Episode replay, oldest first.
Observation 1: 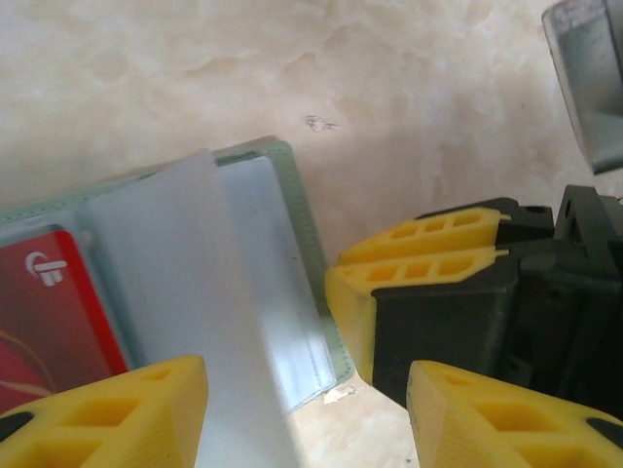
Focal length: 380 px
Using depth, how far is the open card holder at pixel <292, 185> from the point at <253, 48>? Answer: 2.2 inches
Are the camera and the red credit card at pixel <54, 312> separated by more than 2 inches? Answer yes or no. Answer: Yes
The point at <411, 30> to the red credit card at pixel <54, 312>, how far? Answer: 7.8 inches
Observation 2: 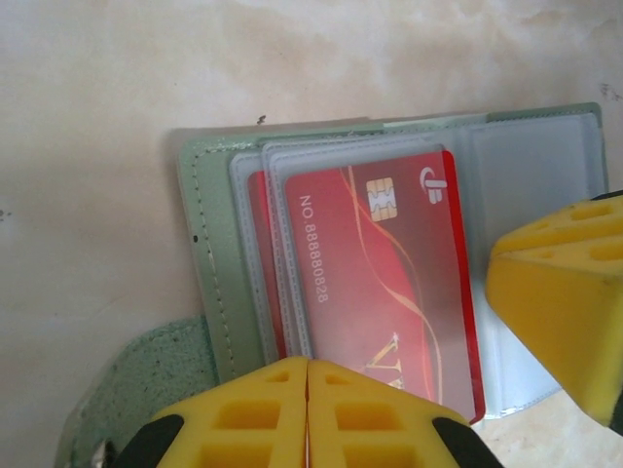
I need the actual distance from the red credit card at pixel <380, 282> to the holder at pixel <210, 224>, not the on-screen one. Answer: 1.9 inches
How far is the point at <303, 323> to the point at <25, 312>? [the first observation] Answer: 3.5 inches
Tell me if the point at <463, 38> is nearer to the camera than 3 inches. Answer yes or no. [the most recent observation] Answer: No
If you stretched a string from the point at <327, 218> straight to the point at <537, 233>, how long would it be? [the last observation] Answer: 2.4 inches
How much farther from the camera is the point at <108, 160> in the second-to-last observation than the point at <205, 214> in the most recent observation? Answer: 1.3 inches
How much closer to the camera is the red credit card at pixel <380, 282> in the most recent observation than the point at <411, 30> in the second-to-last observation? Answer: 3.5 inches
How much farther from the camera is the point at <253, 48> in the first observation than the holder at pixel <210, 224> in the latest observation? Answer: 2.3 inches
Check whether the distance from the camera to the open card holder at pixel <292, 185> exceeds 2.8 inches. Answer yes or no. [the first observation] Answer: Yes
